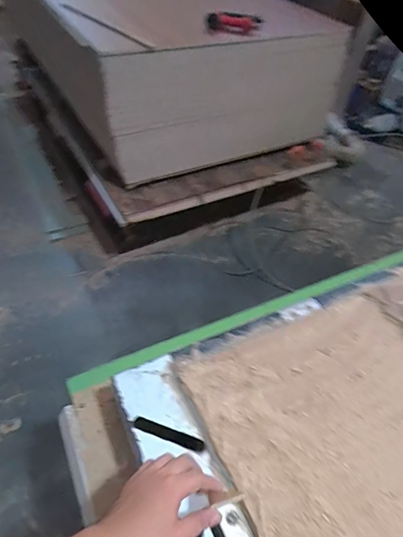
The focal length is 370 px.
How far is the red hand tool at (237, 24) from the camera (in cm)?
158.8
